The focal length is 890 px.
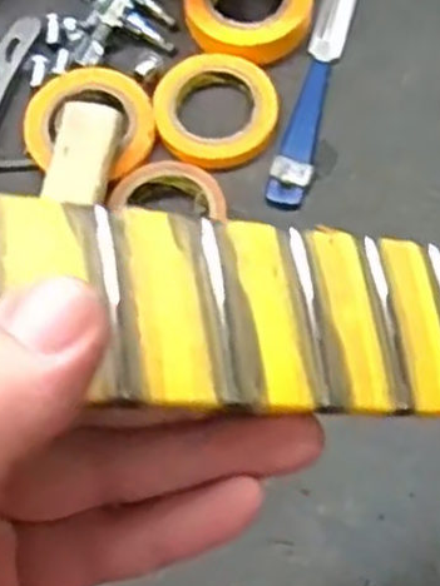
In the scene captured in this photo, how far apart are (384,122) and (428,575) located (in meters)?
0.212

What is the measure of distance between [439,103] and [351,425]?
16.8 centimetres

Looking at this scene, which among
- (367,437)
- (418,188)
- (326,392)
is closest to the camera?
(326,392)

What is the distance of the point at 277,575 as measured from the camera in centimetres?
34.2

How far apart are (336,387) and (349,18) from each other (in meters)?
0.293

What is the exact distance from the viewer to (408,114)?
430mm

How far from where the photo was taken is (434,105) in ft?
1.417

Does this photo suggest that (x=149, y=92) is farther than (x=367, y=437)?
Yes

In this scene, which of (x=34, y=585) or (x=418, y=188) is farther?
(x=418, y=188)

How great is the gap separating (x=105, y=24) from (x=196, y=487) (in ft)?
0.991

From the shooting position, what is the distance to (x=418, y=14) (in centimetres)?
45.3

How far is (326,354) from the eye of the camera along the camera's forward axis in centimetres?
21.3

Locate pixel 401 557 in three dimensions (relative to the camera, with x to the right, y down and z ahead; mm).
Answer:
(72, 105, 342)

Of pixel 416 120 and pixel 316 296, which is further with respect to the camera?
pixel 416 120

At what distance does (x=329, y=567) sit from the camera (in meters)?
0.342

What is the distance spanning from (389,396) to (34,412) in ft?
0.306

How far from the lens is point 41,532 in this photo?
0.213 metres

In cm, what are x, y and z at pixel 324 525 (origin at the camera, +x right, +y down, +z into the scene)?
(4.2, 9.3, 34.9)

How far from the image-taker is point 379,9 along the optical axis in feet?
1.496

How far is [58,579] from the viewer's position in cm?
21.4

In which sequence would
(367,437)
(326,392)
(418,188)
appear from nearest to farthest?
(326,392) → (367,437) → (418,188)

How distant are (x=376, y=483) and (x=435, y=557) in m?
0.038

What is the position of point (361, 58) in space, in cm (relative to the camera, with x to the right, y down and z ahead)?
(6.9, -11.3, 44.5)
